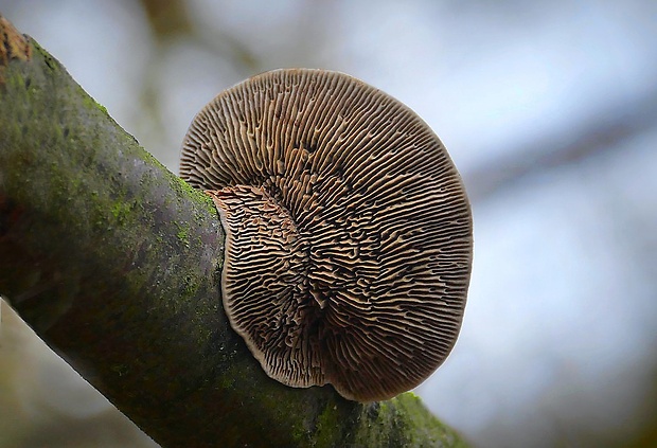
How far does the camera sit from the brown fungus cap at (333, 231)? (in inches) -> 7.9 in
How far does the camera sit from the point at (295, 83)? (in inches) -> 8.2 in
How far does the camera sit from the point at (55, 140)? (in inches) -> 6.1 in
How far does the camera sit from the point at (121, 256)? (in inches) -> 6.5 in
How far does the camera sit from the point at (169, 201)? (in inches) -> 6.9 in
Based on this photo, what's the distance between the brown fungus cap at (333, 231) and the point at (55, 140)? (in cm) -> 7.0 cm
